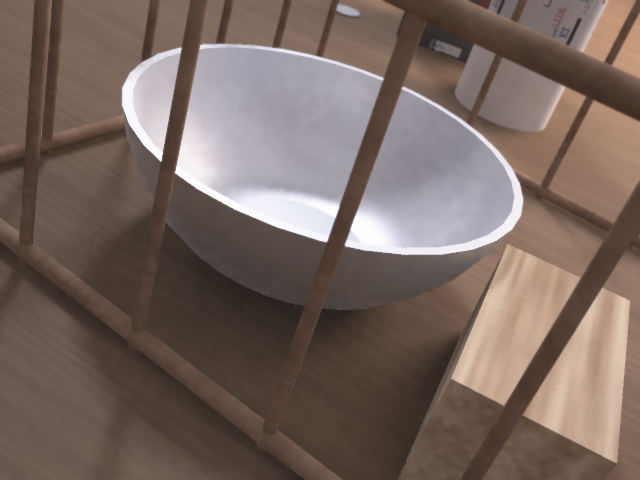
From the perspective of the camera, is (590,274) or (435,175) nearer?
(590,274)

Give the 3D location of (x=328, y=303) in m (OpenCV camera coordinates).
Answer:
(0.002, 0.018, 0.211)

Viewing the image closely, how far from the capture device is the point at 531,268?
22.3 centimetres

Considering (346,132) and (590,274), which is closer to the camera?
(590,274)

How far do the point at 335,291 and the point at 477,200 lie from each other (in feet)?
0.275

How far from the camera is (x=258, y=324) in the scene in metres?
0.226

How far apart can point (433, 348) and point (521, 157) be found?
0.630 feet

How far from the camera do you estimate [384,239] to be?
0.909 feet

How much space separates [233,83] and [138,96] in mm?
57

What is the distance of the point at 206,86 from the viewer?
27.3 centimetres

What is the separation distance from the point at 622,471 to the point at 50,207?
200 mm

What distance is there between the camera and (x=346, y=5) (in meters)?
0.550

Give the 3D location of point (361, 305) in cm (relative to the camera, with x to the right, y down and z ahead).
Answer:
(1.2, 1.9, 21.4)

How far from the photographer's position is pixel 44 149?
0.874 ft

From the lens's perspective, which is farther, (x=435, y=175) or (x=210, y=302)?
(x=435, y=175)

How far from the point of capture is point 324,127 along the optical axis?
29.8 centimetres

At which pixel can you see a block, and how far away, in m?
(496, 361), 0.180 m

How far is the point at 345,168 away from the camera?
29.6cm
